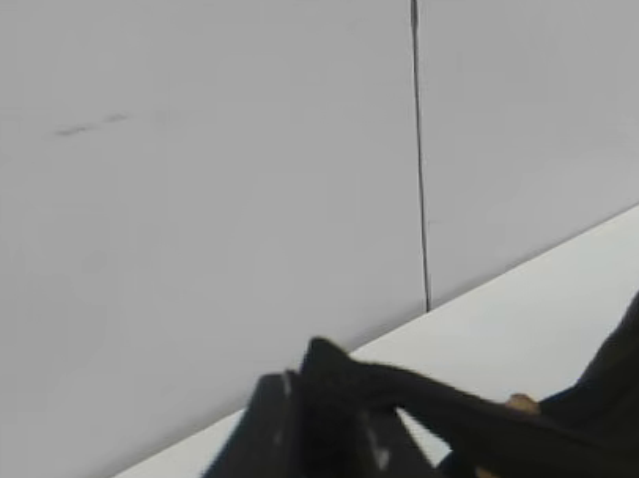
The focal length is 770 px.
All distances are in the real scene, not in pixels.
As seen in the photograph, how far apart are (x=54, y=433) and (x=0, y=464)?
0.04m

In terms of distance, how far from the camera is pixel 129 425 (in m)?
0.54

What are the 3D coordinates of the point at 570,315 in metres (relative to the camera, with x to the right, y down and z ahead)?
(0.212, 0.064, 0.660)

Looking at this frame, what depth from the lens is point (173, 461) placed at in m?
0.51

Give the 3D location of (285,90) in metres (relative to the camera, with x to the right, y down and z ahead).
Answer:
(-0.024, -0.105, 0.540)

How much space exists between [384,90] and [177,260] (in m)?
0.21

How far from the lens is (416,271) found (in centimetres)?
67.4

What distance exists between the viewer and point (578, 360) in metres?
0.60

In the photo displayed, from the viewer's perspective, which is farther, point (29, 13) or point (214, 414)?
point (214, 414)

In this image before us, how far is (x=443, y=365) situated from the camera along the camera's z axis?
2.005ft

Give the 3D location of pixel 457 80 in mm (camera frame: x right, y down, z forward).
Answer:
(113, -130, 633)

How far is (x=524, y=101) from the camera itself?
68.7cm

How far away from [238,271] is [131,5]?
0.656 feet

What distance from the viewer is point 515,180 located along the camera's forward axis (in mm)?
712

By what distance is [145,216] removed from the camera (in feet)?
1.66

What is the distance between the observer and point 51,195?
46.4 cm

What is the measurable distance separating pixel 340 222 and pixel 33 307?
238 mm

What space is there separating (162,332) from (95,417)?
7.2 centimetres

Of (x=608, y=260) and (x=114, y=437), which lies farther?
(x=608, y=260)

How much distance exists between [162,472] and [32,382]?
102mm

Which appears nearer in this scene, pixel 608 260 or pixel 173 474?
pixel 173 474
